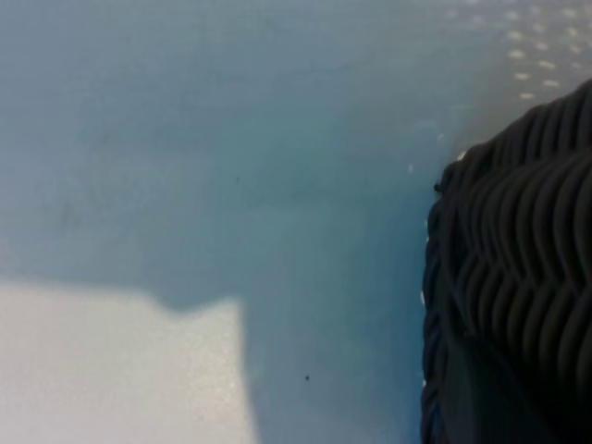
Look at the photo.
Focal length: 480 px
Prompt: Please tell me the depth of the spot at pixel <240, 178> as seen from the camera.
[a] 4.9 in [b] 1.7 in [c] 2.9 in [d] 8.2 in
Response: a

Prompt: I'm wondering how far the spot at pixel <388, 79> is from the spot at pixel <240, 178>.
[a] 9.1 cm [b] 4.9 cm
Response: b

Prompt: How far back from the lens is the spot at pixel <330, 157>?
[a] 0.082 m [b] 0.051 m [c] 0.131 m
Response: c

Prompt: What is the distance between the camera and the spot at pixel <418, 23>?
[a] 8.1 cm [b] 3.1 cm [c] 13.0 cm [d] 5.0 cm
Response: c

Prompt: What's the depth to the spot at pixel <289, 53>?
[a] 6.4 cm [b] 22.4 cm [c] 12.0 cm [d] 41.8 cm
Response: c

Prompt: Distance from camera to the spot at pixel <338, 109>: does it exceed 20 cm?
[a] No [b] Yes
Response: a

